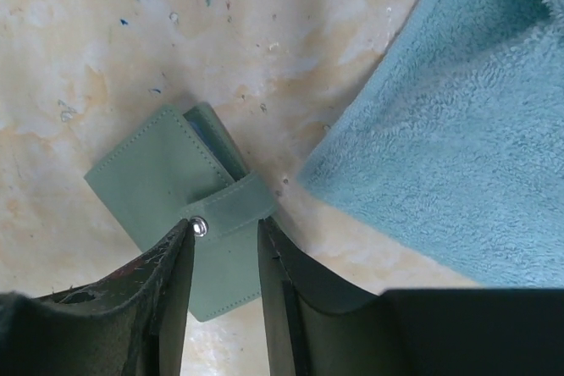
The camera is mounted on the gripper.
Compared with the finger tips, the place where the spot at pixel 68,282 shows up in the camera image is lower.
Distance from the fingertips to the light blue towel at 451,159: 88mm.
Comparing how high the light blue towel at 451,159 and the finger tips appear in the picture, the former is higher.
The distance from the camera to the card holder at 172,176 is 175mm.
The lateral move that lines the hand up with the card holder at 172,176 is 27mm left.
